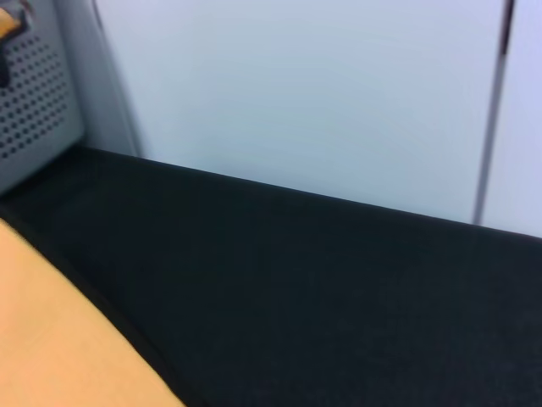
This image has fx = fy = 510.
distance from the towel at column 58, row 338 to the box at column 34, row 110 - 268 millimetres.
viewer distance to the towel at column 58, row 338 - 316 millimetres.
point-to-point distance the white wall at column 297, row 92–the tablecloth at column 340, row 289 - 184 millimetres.
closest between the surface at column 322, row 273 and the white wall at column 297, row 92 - The surface at column 322, row 273.
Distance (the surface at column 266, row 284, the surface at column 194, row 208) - 125 millimetres.
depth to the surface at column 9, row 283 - 362 millimetres.
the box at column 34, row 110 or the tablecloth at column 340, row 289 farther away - The box.
